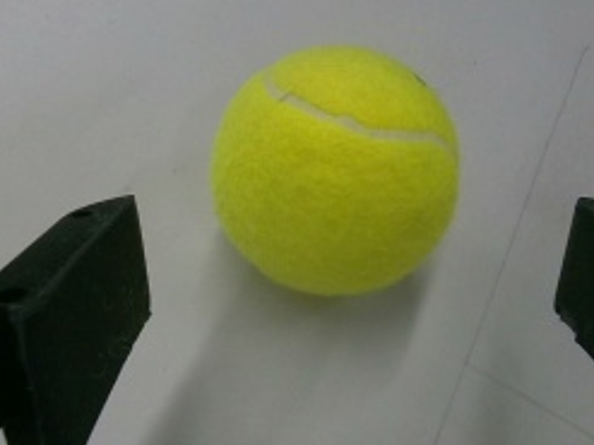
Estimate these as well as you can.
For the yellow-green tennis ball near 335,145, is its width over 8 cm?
No.
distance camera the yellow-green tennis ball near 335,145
I'd say 11.1 cm.
